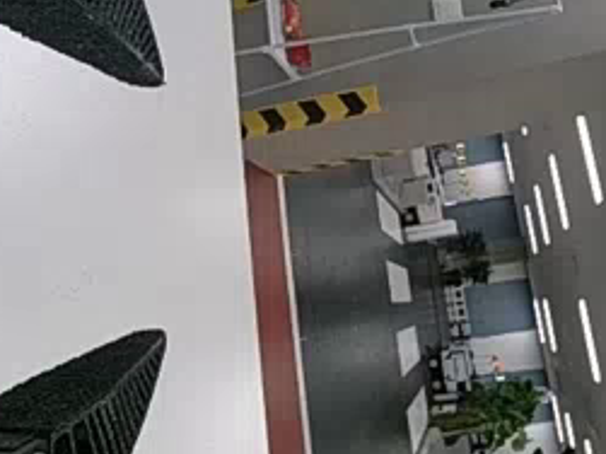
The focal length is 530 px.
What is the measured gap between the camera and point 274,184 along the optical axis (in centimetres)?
324.5

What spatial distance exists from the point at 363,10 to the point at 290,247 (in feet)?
5.21

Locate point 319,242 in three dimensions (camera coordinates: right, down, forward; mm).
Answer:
(145, 118, 4066)

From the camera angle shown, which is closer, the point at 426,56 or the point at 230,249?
the point at 230,249

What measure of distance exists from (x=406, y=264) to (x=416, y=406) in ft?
7.54

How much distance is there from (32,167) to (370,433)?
4.62 metres

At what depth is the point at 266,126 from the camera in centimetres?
243.3

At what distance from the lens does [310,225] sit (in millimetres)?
3906

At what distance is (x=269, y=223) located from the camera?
10.226 ft

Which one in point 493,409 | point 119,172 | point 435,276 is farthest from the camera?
point 435,276

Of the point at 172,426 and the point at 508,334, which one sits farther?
the point at 508,334

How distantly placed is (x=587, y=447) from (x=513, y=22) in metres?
9.28

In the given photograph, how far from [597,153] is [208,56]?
19.797 ft

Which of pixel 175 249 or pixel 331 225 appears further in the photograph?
pixel 331 225

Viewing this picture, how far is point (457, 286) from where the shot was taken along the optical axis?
398.13 inches

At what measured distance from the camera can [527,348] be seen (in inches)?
377.05

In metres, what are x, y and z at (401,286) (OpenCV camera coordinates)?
(1.476, 0.869, 7.650)

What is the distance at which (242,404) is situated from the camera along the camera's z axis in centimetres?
62.0

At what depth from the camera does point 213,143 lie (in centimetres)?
65.6

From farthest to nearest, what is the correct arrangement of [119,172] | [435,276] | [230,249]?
1. [435,276]
2. [230,249]
3. [119,172]

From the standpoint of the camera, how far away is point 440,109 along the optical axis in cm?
236.9

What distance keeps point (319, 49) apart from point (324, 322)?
215.0 cm

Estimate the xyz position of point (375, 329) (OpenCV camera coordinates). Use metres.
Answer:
(0.772, 1.069, 5.470)
